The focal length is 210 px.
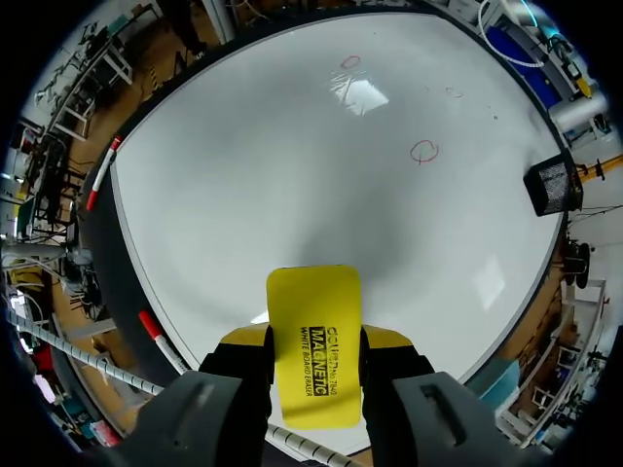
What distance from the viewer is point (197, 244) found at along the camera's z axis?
183 mm

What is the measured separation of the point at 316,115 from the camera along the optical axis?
0.192 meters

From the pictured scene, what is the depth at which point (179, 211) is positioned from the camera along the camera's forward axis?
0.186 meters

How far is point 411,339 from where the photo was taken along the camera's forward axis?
17.4 centimetres

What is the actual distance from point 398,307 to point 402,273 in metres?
0.033

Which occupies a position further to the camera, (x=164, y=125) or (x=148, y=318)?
(x=164, y=125)

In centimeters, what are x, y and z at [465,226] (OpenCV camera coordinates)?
(16.3, -1.3, 18.2)

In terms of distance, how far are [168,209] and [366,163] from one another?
0.718 ft

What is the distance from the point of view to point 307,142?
0.622ft

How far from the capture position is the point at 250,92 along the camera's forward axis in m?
0.197

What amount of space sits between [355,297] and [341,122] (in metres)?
0.179

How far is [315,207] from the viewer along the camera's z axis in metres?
0.184

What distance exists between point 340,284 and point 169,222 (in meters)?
0.199

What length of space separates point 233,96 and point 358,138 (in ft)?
0.545

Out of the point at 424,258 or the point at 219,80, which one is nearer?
the point at 424,258

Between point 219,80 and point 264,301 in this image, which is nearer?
point 264,301

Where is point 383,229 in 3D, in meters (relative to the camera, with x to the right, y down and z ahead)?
(0.061, -0.008, 0.182)

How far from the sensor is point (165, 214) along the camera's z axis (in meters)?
0.186

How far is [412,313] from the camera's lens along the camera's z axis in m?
0.176

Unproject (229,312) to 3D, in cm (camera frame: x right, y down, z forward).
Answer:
(-8.5, 7.2, 17.7)

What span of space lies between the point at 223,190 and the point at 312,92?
0.493ft
